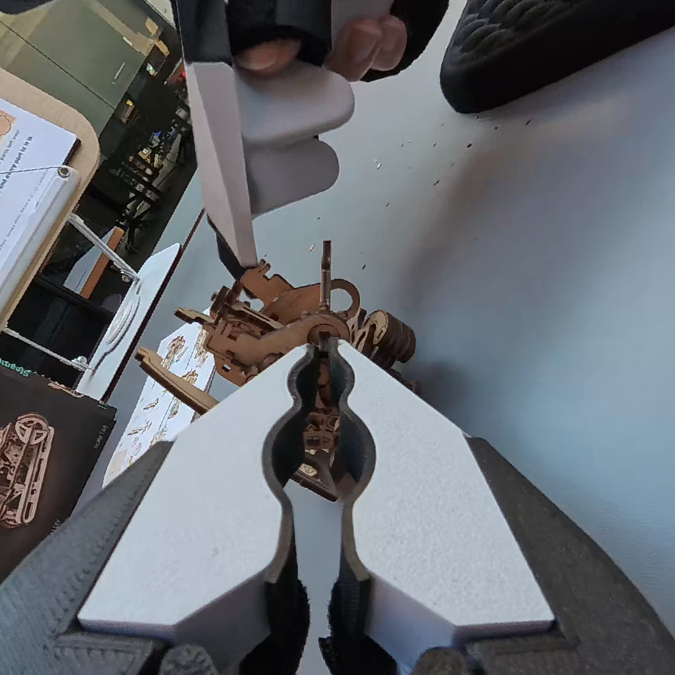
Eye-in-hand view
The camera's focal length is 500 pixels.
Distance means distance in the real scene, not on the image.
Pixel [122, 402] is how far from pixel [239, 152]?
Around 380 mm
how far between pixel [17, 362] and pixel [282, 535]
Around 1503 mm
What is the depth value of pixel [239, 152]?
Around 175 mm
